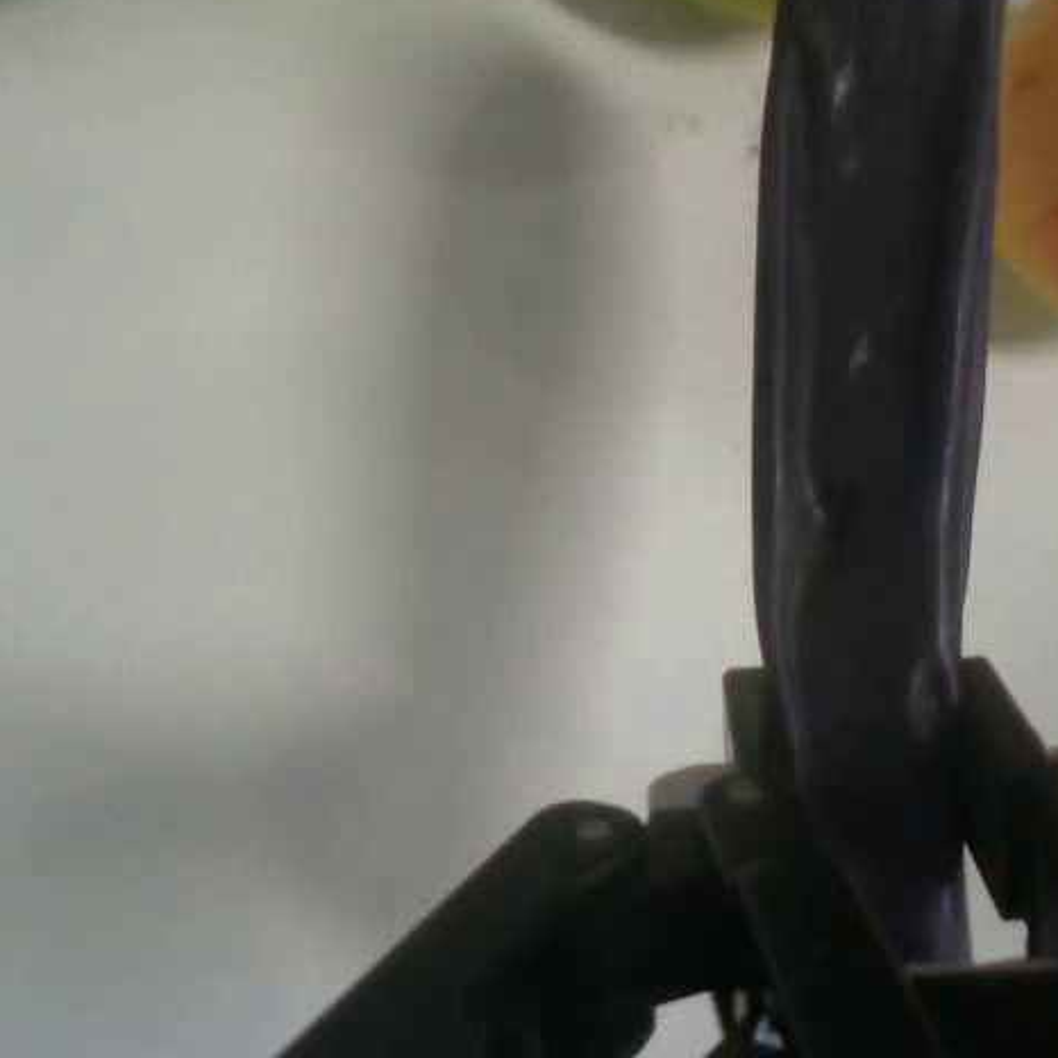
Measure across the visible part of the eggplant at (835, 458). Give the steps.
Real span ≈ 2.8 cm
Opposite edges: (751, 455), (978, 465)
Apparent span = √((978 - 751)² + (465 - 455)²) = 227 px
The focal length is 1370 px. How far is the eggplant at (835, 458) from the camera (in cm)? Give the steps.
Distance = focal length · real span / apparent span = 1370 · 2.8 / 227 = 16.9 cm
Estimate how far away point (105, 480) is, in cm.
27.2
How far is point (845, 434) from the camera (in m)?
0.166
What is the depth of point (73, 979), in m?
0.267
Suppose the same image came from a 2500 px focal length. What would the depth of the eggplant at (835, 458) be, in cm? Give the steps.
Distance = focal length · real span / apparent span = 2500 · 2.8 / 227 = 30.8 cm
